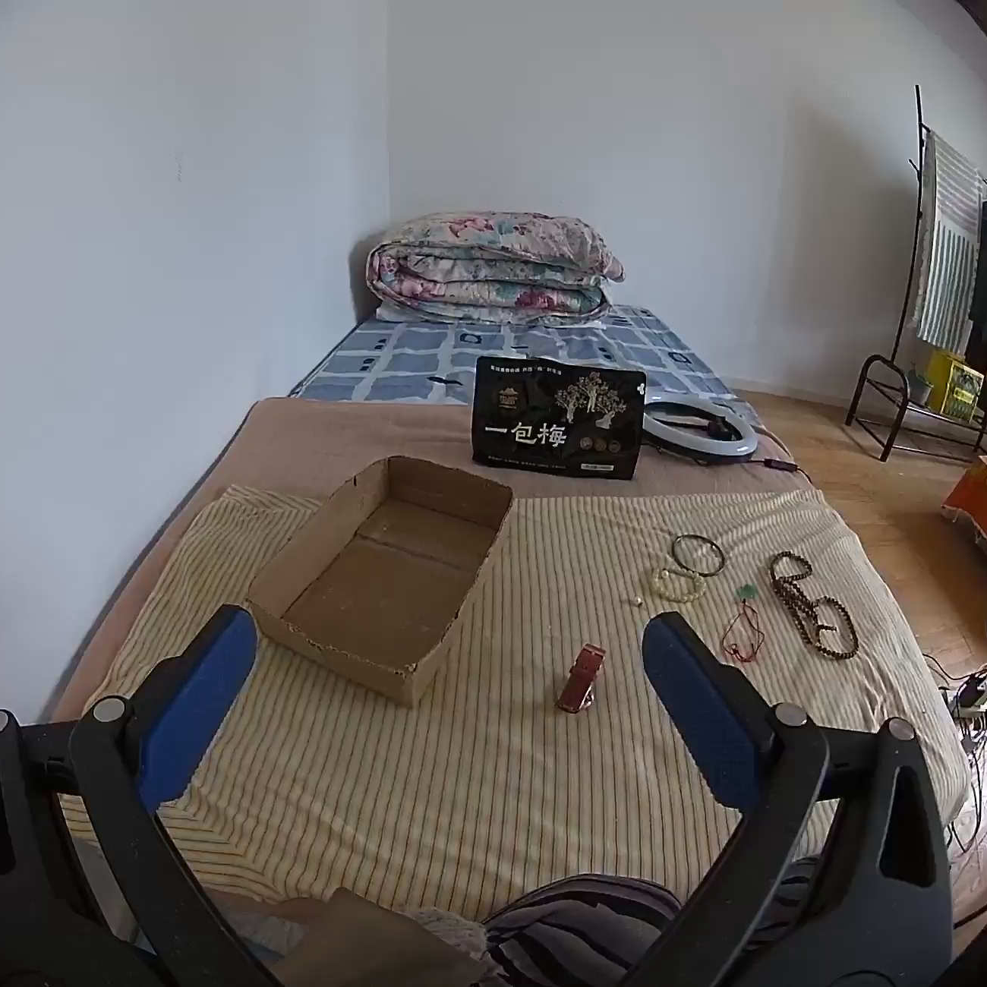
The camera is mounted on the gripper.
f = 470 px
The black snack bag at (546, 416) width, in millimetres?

It measures about 150 mm.

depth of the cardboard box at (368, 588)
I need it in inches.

I'd say 18.2 in.

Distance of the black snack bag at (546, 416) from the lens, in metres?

0.625 m.

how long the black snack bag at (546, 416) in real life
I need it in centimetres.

It's about 23.4 cm long.

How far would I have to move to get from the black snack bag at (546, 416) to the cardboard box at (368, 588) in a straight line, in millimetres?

It's about 332 mm.

